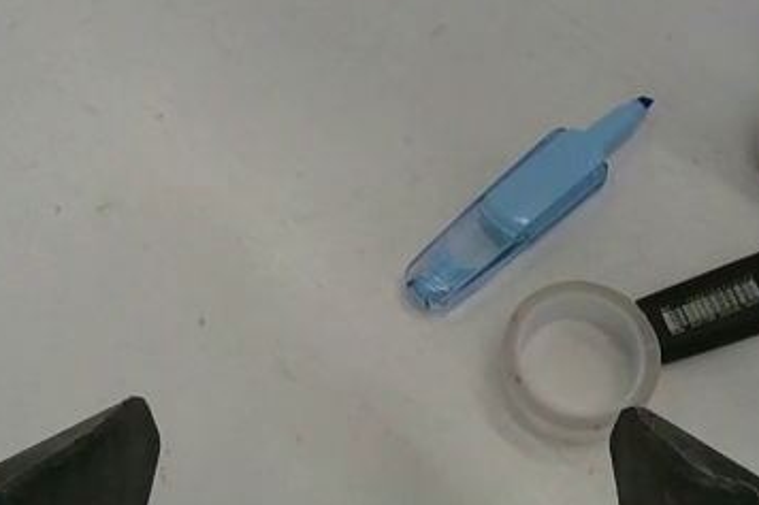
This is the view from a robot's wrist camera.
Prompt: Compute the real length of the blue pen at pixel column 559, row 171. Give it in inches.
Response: 4.6 inches

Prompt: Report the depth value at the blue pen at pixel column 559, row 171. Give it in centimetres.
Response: 29.6 centimetres

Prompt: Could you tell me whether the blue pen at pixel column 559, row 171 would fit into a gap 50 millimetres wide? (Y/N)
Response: Y

